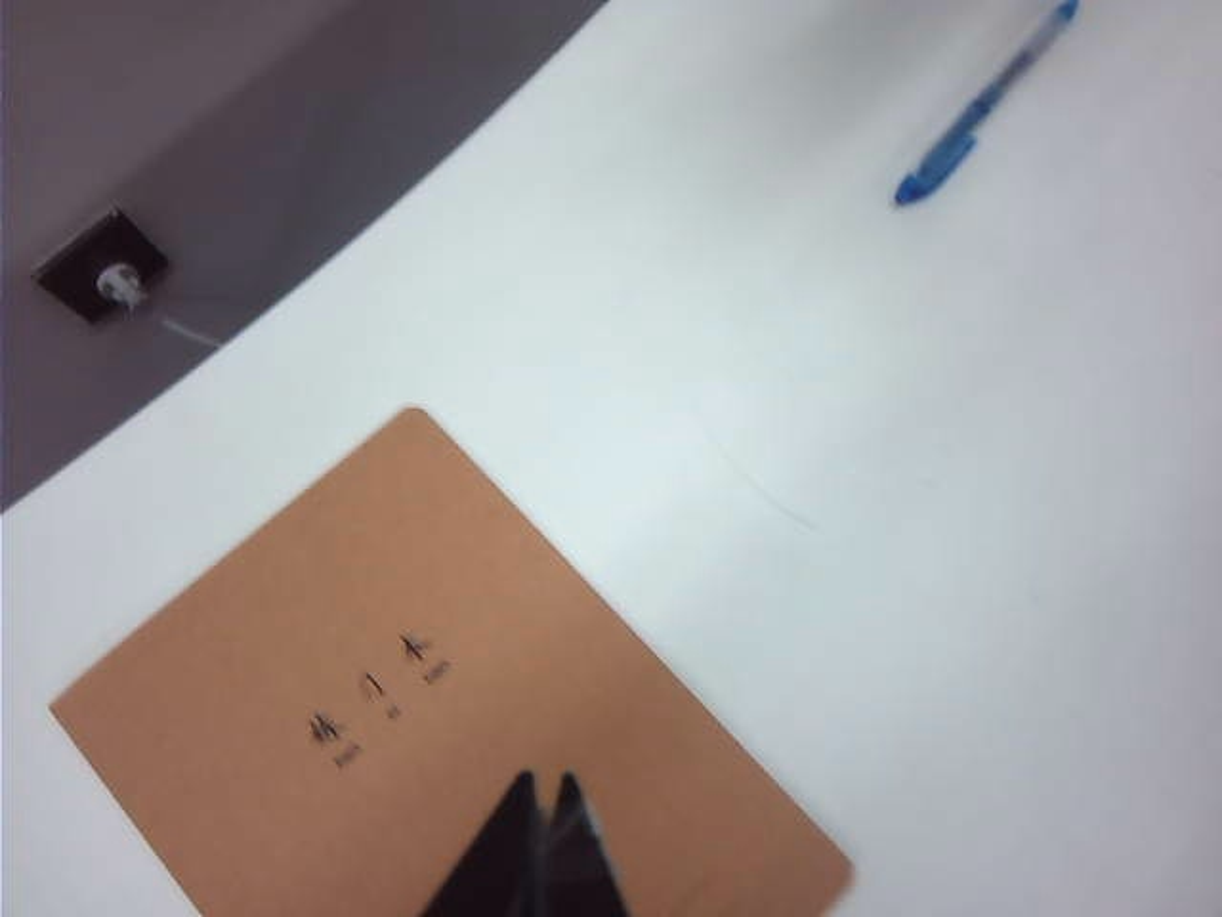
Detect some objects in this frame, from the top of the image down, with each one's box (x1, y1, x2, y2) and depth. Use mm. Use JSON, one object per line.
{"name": "blue pen", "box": [895, 0, 1079, 206], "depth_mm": 408}
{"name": "white plug", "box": [95, 262, 147, 311], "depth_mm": 747}
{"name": "brown notebook", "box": [53, 411, 850, 917], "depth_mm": 326}

